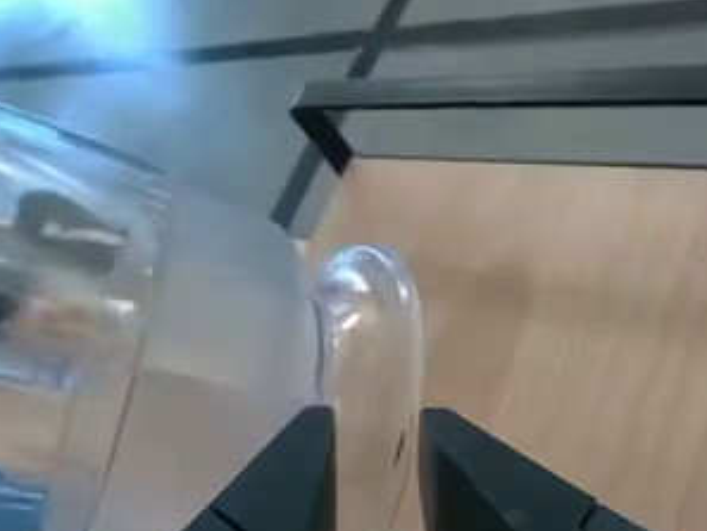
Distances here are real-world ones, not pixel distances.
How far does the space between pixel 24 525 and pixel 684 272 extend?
0.499ft

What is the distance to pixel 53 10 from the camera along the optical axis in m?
3.397

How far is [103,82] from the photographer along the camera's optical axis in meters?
2.794

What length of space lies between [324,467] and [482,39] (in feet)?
6.286

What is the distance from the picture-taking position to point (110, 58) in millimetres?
2848

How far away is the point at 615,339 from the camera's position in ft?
0.608

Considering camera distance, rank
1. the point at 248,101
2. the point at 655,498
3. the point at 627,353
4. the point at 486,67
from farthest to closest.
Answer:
the point at 248,101
the point at 486,67
the point at 627,353
the point at 655,498

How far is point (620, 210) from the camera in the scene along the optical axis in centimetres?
20.4

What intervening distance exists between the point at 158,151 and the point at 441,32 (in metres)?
0.918

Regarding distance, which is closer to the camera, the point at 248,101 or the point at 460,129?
the point at 460,129

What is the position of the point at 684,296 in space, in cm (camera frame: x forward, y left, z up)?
(18.3, -7.7, -0.7)

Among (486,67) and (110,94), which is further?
(110,94)

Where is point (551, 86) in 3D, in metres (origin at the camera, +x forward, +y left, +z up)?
(0.193, -0.048, 0.043)

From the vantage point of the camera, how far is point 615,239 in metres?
0.200

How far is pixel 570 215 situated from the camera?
0.691 ft

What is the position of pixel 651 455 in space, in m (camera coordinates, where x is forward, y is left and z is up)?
(0.166, -0.063, -0.041)

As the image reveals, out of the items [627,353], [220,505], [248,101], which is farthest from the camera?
[248,101]

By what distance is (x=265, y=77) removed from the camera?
2.266m

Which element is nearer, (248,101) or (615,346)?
(615,346)

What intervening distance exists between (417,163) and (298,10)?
2.253 m

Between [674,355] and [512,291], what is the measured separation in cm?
4.5

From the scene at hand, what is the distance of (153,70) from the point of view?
265.0 cm
